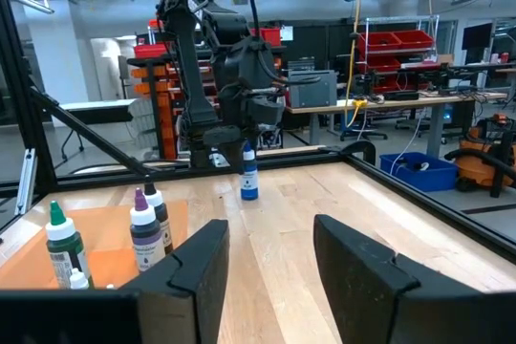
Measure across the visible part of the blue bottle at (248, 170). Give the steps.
True size ≈ 10.9 cm
Edge pixels: (248, 142), (248, 200)
Size in the image = 200 - 142 = 58 px
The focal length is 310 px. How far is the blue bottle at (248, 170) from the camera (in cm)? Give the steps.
Depth = focal length * true size / size in the image = 310 * 10.9 / 58 = 58.3 cm
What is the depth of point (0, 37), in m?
0.604
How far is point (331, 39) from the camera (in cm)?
360.0
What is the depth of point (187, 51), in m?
0.686
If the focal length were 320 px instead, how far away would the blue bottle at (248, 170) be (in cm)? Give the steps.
Depth = focal length * true size / size in the image = 320 * 10.9 / 58 = 60.1 cm
